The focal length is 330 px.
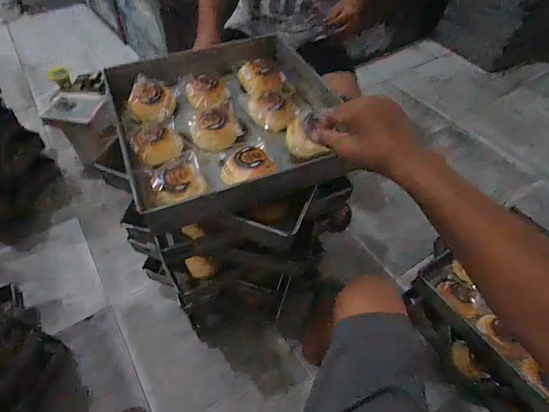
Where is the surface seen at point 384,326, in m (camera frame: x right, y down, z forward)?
(0.141, 0.157, 0.448)

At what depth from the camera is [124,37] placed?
1.866 m

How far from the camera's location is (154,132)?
0.578 metres

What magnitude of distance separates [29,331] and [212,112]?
725mm

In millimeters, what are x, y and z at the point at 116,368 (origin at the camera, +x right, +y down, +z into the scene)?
(-445, 457, 883)

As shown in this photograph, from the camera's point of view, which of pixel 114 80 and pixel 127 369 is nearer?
pixel 114 80

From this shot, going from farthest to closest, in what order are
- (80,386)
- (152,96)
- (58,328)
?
1. (58,328)
2. (80,386)
3. (152,96)

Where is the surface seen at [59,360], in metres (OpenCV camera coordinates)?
(-0.574, 0.413, 0.823)

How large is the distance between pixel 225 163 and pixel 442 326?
15.46 inches

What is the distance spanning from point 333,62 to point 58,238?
113.7cm

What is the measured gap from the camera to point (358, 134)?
41.7 cm

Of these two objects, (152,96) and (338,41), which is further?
(338,41)

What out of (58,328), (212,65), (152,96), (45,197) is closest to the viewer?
(152,96)

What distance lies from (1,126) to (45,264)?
0.504 m

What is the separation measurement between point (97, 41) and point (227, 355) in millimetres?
2095

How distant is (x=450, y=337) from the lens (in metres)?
0.383

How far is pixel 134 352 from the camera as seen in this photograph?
911 millimetres

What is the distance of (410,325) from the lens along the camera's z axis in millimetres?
422

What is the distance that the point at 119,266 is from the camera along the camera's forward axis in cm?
103.8

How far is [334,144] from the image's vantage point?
0.437 metres

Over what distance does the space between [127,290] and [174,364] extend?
27.0 centimetres

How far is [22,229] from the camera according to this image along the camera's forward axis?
1118mm

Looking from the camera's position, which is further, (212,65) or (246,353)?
(246,353)
